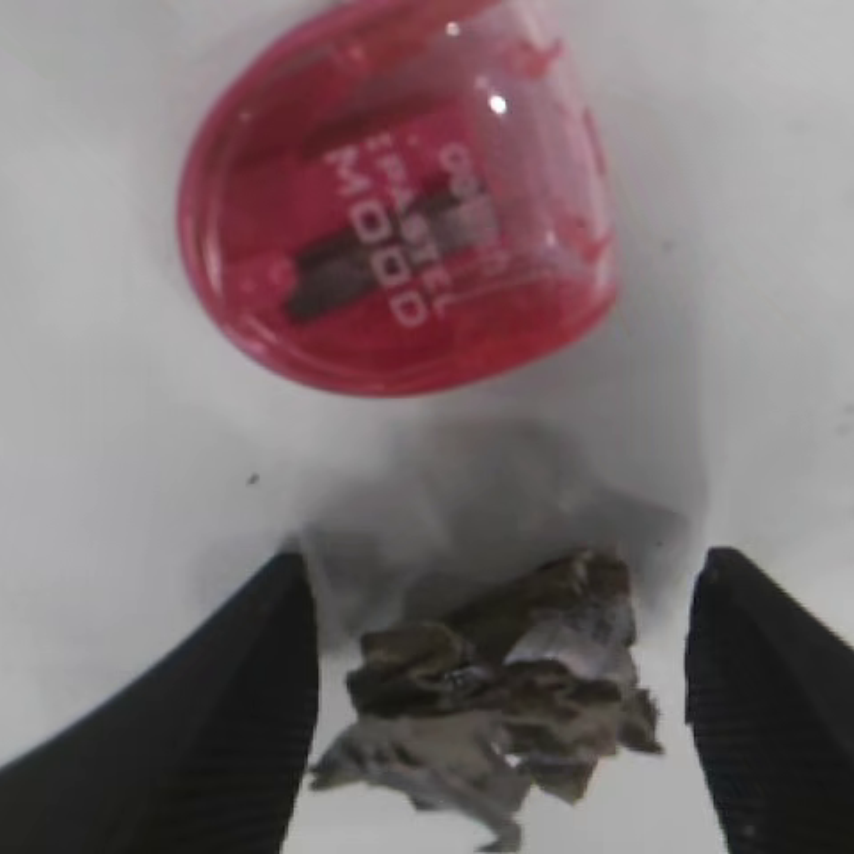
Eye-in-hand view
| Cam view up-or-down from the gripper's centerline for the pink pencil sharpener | up |
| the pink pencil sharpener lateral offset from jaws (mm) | left by 9 |
